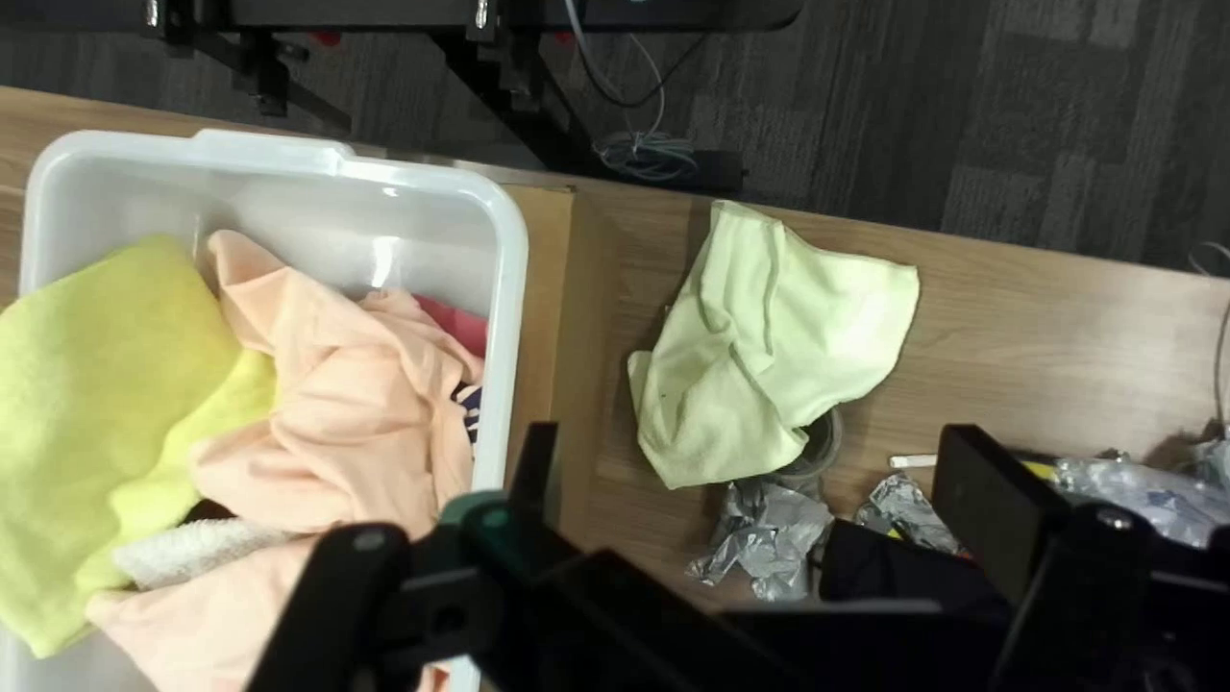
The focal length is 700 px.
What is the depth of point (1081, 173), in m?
1.318
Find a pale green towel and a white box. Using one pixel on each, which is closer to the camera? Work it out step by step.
Pale green towel: pixel (778, 328), depth: about 67.0 cm
White box: pixel (511, 289), depth: about 33.7 cm
Depths: 33.7 < 67.0
Closer: white box
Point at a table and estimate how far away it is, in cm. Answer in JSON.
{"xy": [1019, 337], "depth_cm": 65.1}
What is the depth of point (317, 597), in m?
0.095
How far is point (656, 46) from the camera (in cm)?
139.6
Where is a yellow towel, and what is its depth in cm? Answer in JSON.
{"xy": [116, 357], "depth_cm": 38.7}
